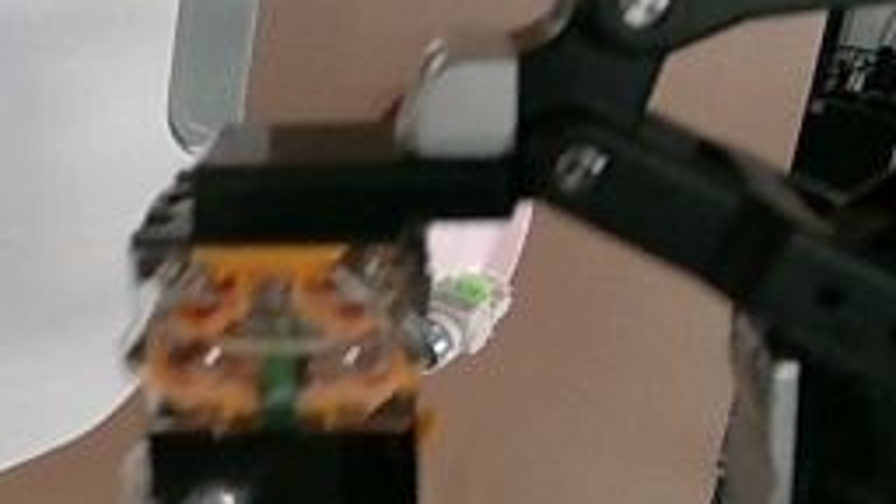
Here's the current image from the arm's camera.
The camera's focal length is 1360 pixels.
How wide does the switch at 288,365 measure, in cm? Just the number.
2.2
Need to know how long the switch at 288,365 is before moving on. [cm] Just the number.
3.6
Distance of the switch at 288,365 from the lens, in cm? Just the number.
16.8
